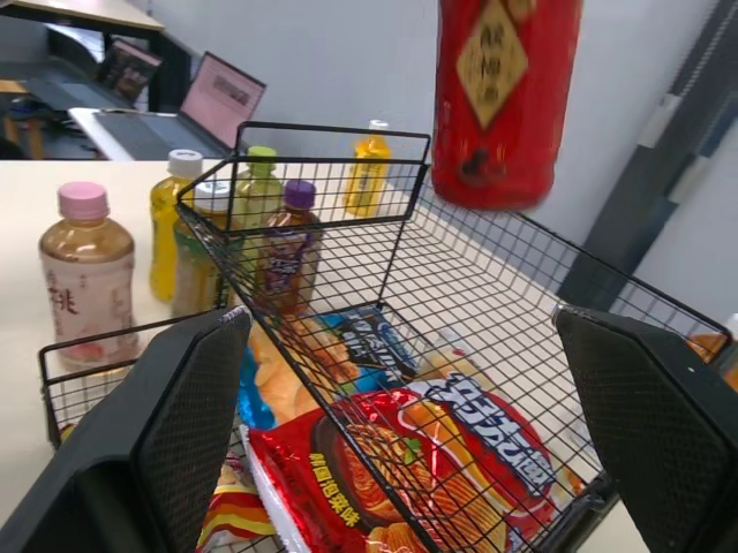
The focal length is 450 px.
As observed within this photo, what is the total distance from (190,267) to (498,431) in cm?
26.0

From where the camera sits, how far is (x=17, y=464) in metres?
0.28

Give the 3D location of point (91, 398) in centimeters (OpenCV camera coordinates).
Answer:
(-20.9, 8.6, 33.1)

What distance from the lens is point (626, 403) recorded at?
76mm

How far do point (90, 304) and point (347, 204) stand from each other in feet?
1.41

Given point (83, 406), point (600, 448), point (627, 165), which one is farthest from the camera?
point (627, 165)

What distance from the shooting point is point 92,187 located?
31.3cm

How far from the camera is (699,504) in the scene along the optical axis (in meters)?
0.06

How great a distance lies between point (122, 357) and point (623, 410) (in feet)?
1.21

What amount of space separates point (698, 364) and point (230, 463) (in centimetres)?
25.8

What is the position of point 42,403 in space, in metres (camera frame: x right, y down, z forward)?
(-0.236, 0.086, 0.316)

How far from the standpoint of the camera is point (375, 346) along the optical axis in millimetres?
346

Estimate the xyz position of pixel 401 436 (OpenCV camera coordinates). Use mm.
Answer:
(17, 92, 268)

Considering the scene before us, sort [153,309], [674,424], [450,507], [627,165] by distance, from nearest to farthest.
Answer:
[674,424] < [450,507] < [153,309] < [627,165]

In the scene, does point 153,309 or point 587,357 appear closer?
point 587,357

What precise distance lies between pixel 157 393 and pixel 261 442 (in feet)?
0.68

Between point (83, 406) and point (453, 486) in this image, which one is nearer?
point (453, 486)

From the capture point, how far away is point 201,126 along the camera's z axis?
1151 millimetres

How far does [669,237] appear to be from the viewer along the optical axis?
0.69m

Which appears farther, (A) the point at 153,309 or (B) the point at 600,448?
(A) the point at 153,309

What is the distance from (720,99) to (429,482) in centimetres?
65.1

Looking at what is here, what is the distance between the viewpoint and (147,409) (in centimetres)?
6.0

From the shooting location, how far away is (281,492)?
0.24 metres
